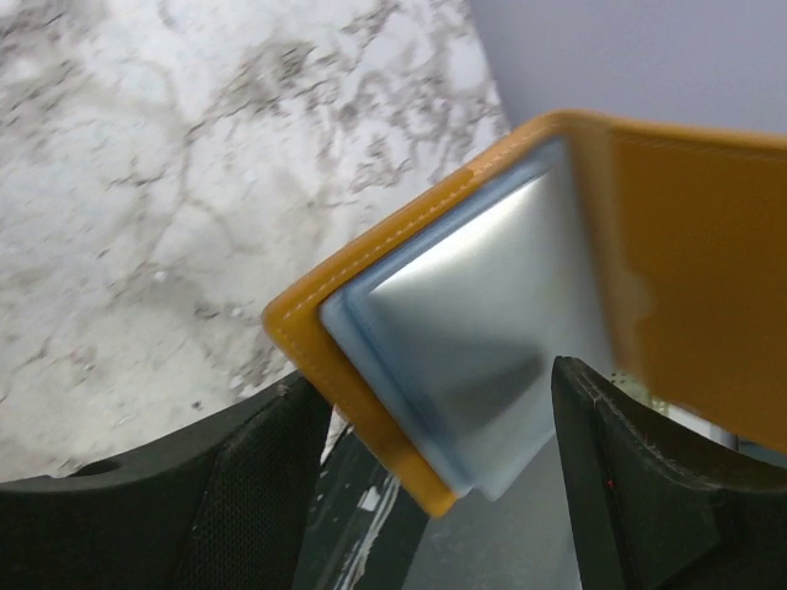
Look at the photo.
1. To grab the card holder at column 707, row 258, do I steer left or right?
Right
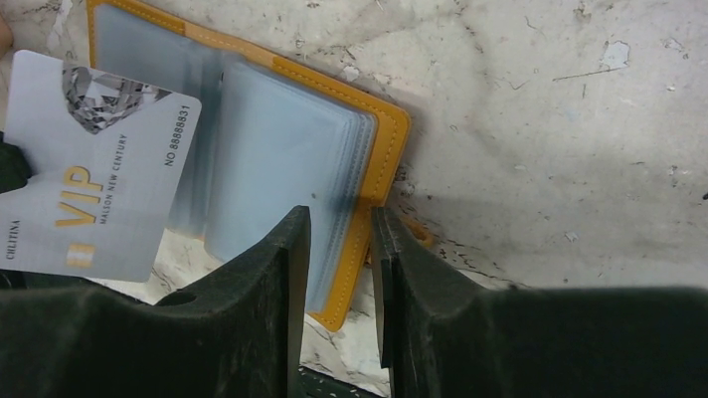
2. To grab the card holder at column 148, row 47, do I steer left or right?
Left
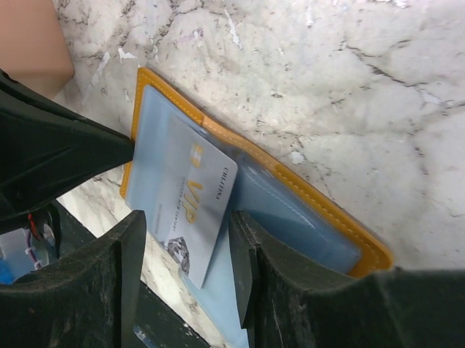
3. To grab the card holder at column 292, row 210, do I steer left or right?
Right
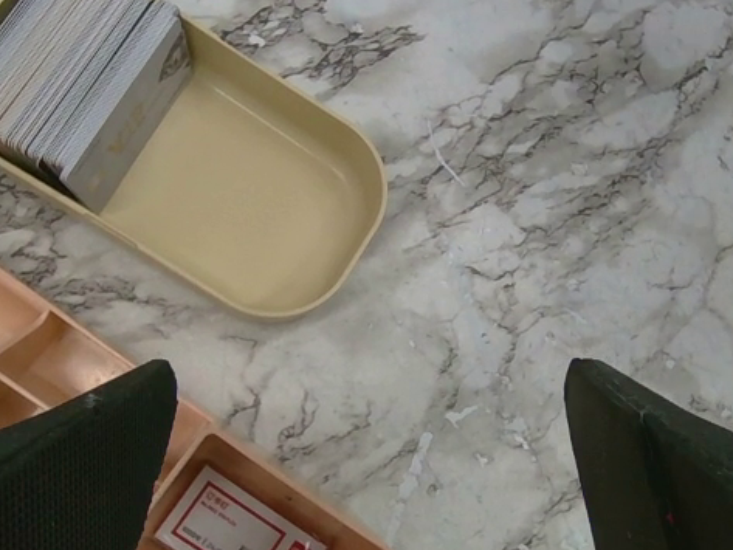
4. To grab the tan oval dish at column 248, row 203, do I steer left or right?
Left
